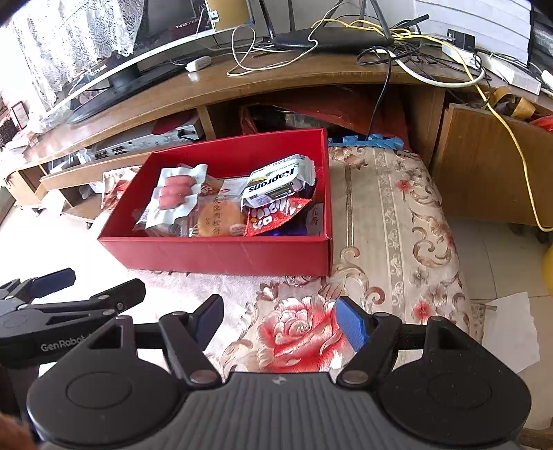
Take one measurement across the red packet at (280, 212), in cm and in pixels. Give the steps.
Physical size ≈ 6.6 cm
Opposite edges: (247, 223), (307, 204)
Size in the image = √((307 − 247)² + (223 − 204)²) = 63 px
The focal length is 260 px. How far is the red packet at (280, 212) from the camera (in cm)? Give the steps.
Distance = focal length × physical size / size in the image = 260 × 6.6 / 63 = 27.2 cm
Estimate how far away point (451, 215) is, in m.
0.432
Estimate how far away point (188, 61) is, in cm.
50.8
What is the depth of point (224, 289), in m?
0.281
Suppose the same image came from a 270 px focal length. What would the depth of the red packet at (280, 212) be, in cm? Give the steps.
Distance = focal length × physical size / size in the image = 270 × 6.6 / 63 = 28.3 cm
